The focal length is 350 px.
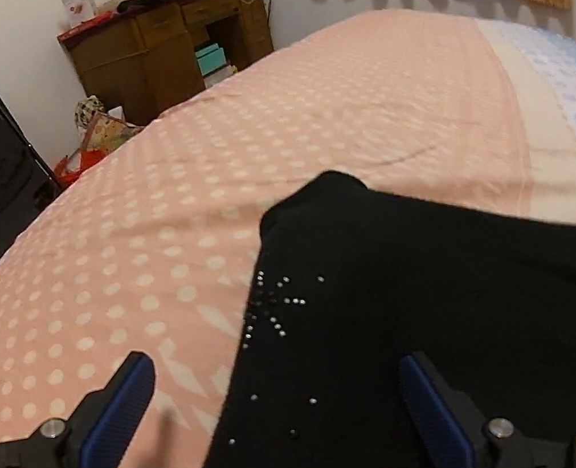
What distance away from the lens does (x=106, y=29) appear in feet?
4.115

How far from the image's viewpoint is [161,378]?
123mm

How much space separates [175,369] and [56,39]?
2002 mm

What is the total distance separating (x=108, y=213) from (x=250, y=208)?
4.10 inches

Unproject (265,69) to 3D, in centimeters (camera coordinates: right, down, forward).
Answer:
(-3.0, -23.6, 46.1)

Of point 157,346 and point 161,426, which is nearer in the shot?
point 161,426

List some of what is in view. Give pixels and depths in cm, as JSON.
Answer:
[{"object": "bed", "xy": [227, 148], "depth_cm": 25.8}]

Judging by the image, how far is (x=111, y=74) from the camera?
1.435 m

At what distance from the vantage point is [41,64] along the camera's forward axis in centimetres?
130.7

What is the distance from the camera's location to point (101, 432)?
0.062m

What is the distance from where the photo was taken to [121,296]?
158 millimetres

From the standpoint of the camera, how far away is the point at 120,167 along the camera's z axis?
279 mm

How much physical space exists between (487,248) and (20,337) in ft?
0.775

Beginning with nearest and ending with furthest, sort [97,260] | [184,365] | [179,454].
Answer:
1. [179,454]
2. [184,365]
3. [97,260]

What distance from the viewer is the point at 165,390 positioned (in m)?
0.119

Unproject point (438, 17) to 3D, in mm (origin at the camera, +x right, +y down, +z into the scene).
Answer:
(458, -660, 837)

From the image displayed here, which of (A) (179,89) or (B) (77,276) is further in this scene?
(A) (179,89)

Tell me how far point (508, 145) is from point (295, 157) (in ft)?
0.593
